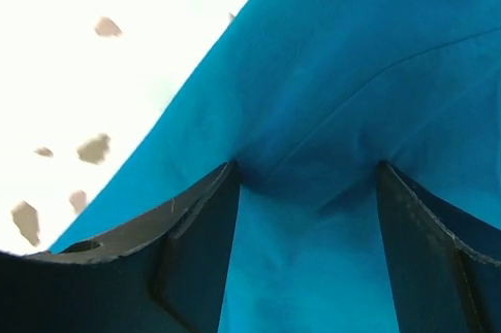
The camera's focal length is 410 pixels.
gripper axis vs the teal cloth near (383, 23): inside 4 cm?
Nope
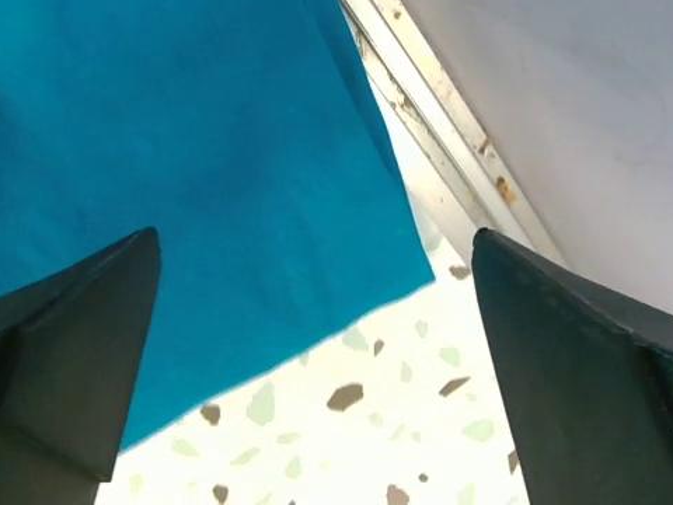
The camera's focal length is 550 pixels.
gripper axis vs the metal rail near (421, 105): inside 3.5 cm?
Nope
